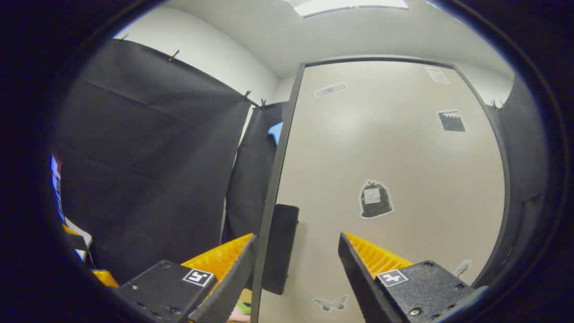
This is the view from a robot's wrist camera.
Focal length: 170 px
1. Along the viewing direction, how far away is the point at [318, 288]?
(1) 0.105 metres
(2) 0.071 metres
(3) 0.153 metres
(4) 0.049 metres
3
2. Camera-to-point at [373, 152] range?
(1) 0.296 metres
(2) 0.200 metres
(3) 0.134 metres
2
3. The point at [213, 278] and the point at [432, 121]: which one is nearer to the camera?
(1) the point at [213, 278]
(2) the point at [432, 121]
1
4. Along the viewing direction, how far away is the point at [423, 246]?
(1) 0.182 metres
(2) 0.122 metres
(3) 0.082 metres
2
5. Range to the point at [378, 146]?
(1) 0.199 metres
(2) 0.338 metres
1
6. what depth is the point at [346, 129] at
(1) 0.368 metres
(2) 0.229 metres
2
